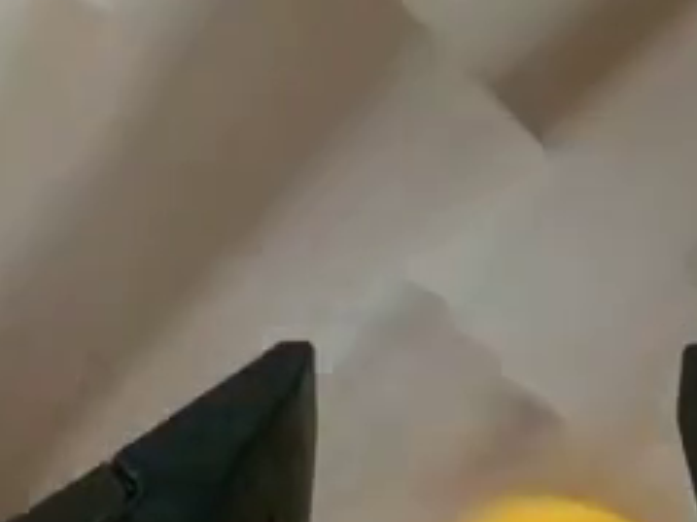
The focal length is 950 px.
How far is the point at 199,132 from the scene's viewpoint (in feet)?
0.685

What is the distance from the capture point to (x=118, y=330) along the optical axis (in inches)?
8.99

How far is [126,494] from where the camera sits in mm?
70

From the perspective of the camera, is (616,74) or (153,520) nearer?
(153,520)

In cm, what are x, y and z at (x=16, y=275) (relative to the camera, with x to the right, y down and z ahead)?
(-7.9, 0.3, 23.2)

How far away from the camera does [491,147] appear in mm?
192

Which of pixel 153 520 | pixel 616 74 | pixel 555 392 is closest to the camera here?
pixel 153 520

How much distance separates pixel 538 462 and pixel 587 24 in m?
0.095

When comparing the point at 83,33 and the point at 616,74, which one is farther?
the point at 83,33

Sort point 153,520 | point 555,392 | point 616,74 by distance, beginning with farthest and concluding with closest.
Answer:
1. point 555,392
2. point 616,74
3. point 153,520

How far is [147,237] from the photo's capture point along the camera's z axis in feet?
0.720

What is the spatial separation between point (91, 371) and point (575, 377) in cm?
11.5

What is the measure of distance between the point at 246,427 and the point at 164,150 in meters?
0.140

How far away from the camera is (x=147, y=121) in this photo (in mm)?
211

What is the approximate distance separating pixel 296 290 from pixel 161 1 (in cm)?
6.9

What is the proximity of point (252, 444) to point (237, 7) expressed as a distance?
139 mm

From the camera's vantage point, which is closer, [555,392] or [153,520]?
[153,520]

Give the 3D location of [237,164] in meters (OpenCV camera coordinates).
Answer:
(-0.024, -0.021, 0.208)

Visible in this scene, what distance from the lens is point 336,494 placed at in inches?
8.87

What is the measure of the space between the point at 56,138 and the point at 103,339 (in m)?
0.049

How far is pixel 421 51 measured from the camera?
19.1cm

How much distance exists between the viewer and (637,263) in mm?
191

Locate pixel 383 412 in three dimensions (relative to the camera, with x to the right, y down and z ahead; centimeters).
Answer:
(0.8, 3.4, 21.6)
